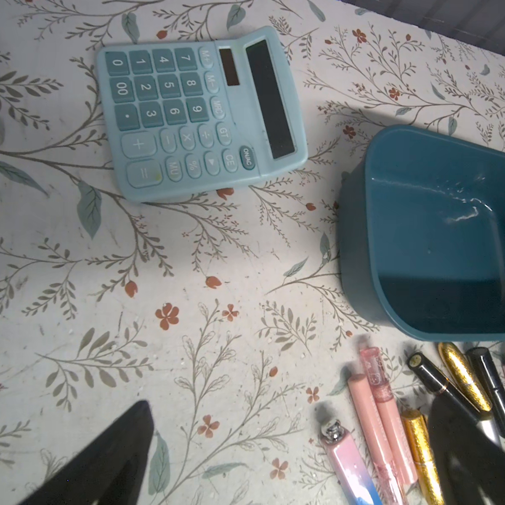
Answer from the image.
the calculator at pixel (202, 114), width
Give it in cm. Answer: 14.6 centimeters
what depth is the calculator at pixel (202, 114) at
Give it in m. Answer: 0.223 meters
